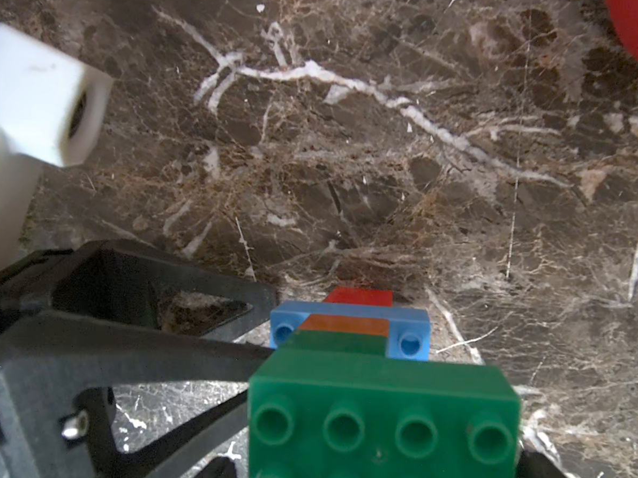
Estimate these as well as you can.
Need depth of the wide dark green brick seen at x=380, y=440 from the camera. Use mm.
77

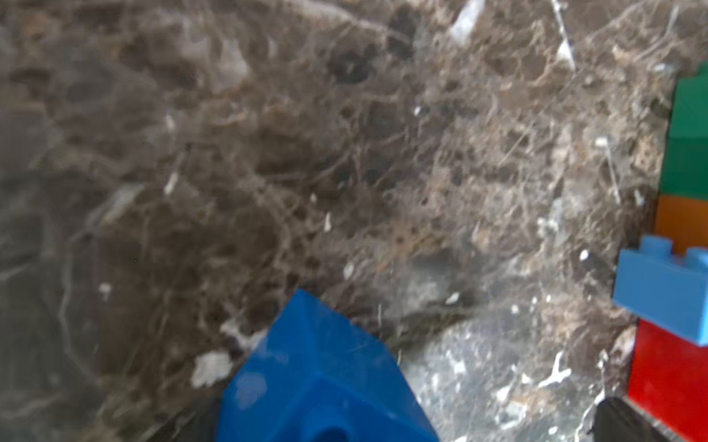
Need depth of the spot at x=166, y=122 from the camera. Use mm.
91

